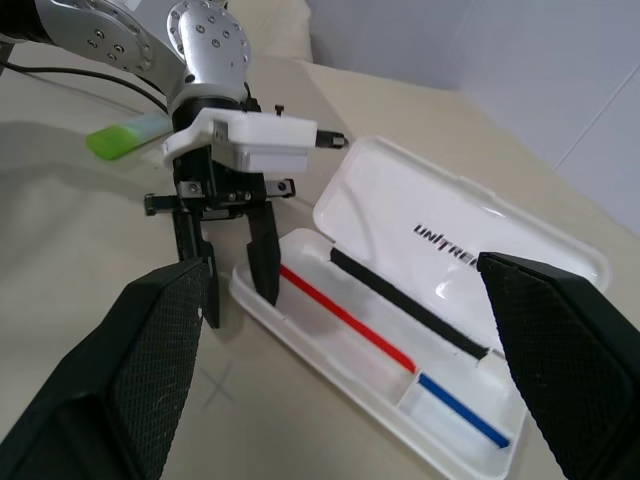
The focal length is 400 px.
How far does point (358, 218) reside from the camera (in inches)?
12.33

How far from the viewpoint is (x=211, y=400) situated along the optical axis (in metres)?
0.199

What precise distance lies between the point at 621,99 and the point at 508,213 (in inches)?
19.09

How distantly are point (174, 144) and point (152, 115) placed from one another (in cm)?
17.3

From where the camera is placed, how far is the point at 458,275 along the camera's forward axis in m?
0.291

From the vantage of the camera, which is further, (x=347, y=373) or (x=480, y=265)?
(x=347, y=373)

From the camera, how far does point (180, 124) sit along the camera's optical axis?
25.3cm

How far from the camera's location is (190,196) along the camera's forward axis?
227 millimetres

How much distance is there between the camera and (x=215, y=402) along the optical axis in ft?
0.652

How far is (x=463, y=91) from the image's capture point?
0.835 metres

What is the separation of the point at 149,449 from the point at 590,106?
2.539 ft

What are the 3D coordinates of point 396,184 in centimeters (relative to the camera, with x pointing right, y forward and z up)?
(6.2, 31.0, 4.3)

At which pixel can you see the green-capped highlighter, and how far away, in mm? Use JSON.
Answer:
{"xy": [124, 135], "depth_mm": 341}

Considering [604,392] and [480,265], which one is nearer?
[604,392]

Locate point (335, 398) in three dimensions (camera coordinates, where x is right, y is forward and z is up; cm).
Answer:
(1.0, 22.1, -8.9)

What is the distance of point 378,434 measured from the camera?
212 millimetres

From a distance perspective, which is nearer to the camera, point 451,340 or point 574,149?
point 451,340

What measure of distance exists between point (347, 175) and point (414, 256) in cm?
8.4
